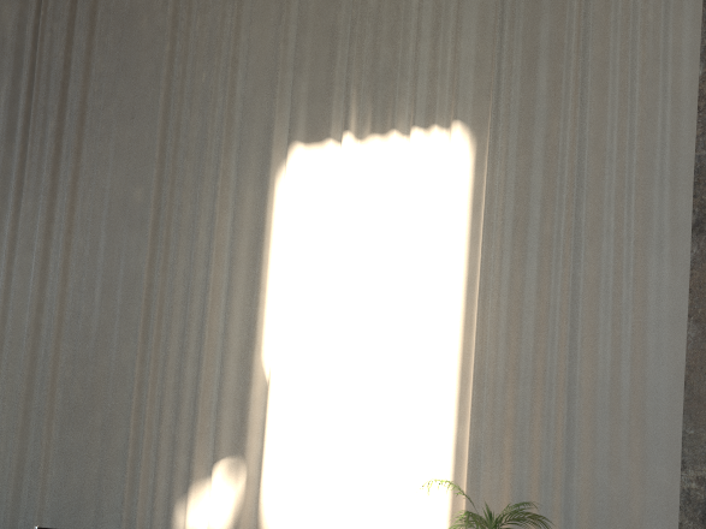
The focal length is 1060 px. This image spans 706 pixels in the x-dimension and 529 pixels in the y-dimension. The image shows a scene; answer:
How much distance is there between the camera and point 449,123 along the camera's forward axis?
30.1 ft

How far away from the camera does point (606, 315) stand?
8025mm

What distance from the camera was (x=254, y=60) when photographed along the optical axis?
33.8ft

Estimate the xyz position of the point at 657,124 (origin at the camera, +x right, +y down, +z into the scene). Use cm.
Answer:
(227, -102, 822)

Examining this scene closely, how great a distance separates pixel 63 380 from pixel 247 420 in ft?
7.79

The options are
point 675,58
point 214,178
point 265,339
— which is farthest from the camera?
point 214,178

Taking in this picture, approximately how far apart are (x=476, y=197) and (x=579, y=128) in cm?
96

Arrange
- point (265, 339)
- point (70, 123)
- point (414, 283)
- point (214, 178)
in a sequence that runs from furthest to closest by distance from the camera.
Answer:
point (70, 123) > point (214, 178) > point (265, 339) > point (414, 283)

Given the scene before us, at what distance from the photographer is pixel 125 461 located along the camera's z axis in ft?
33.0

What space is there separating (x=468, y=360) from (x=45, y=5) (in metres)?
6.47

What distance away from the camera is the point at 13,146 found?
1184cm

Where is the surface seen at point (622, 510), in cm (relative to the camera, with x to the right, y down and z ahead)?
(198, 179, 761)

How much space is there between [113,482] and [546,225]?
4.77m

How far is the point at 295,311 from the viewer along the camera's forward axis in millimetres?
9446

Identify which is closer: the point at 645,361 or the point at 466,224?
the point at 645,361

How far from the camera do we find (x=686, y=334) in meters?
7.73

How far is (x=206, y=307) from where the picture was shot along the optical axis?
9.87 metres

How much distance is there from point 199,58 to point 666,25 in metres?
4.48

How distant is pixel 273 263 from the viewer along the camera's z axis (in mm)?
9723

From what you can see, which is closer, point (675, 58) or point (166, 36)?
point (675, 58)

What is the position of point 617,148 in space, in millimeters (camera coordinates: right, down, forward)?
(2017, -863, 8358)

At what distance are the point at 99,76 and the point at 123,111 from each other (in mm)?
587

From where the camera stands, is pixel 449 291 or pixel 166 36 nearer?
pixel 449 291
